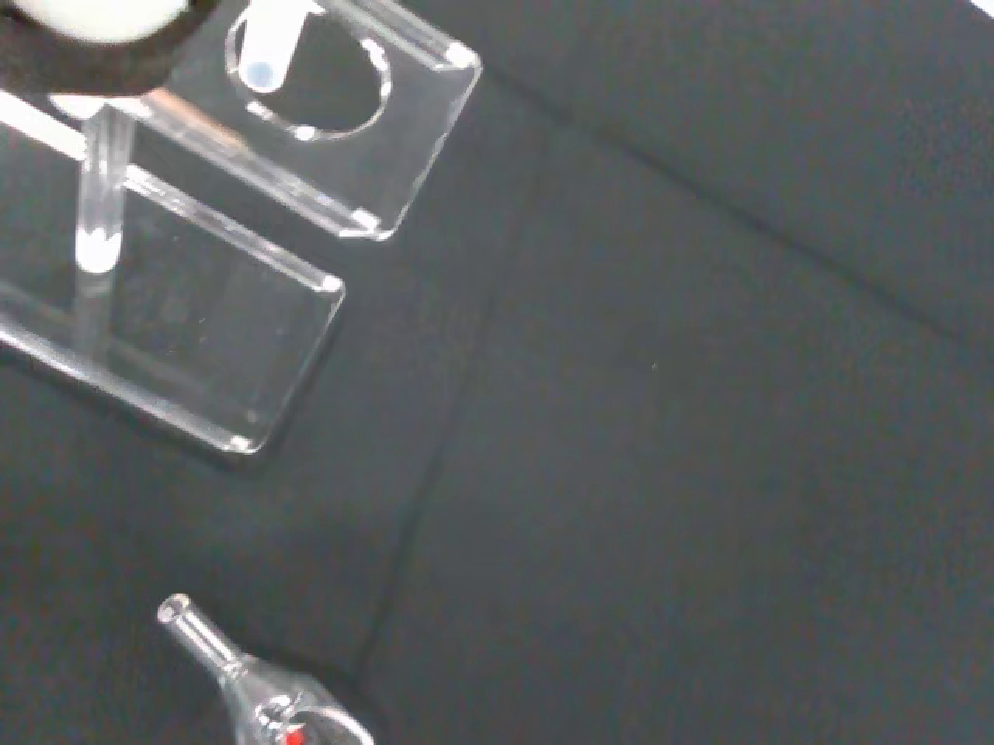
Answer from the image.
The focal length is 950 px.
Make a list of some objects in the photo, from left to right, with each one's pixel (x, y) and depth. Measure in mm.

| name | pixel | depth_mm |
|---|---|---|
| clear plastic tube | [109, 134] | 328 |
| clear acrylic stand | [129, 287] | 419 |
| clear acrylic stand | [243, 95] | 260 |

